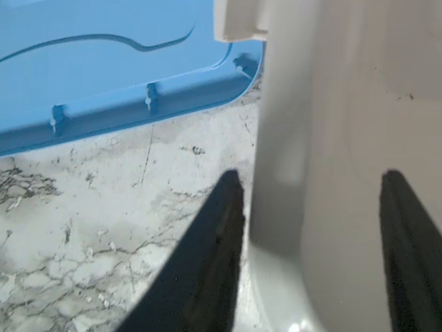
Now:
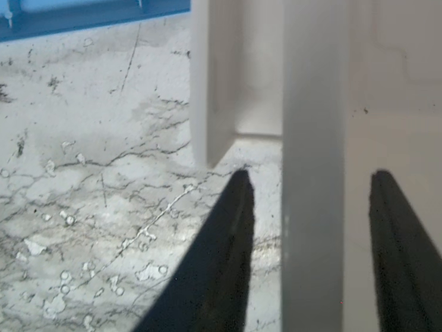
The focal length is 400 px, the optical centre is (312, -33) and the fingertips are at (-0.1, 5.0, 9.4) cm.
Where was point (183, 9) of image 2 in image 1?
[187, 109]
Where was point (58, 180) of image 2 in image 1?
[96, 265]
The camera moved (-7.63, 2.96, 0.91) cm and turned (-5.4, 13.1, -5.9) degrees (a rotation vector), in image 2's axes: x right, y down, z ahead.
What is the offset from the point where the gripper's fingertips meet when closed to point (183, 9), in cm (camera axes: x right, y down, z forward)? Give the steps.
Same point in image 1: (187, 109)
Lens distortion: small
Without the rotation = (187, 109) rotated by (5.4, -13.1, 5.9) degrees = (69, 61)
Shift in x = 69 - 183 = -114 px
Pixels from centre = 69 - 312 = -243 px
Depth = (focal length * move right - pixels from centre * move ahead) / shift = (400 * (-7.63) - (-243) * 0.91) / (-114) = (-3052 - (-221.13)) / (-114) = -2830.87 / (-114) = 24.8 cm
Right of the camera = (x - centre x) * depth / focal length = (183 - 312) * 24.8 / 400 = -8.0 cm
Down from the camera = (y - centre y) * depth / focal length = (9 - (-33)) * 24.8 / 400 = 2.6 cm
From the fingertips = (right, down, depth) - fingertips = (-8.0, 2.6, 24.8) - (-0.1, 5.0, 9.4) = (-7.9, -2.4, 15.4) cm
Is that point where the fingertips would close? no
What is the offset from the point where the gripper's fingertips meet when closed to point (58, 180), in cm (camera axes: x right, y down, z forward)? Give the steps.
Same point in image 1: (96, 265)
Lens distortion: small
Without the rotation = (96, 265) rotated by (5.4, -13.1, 5.9) degrees = (-54, 225)
Shift in x = -54 - 58 = -112 px
Pixels from centre = -54 - 312 = -366 px
Depth = (focal length * move right - pixels from centre * move ahead) / shift = (400 * (-7.63) - (-366) * 0.91) / (-112) = (-3052 - (-333.06)) / (-112) = -2718.94 / (-112) = 24.3 cm
Right of the camera ~ -15.4 cm
Down from the camera ~ 12.2 cm
From the fingertips = (right, down, depth) - fingertips = (-15.4, 12.2, 24.3) - (-0.1, 5.0, 9.4) = (-15.3, 7.2, 14.9) cm
Is that point where the fingertips would close? no
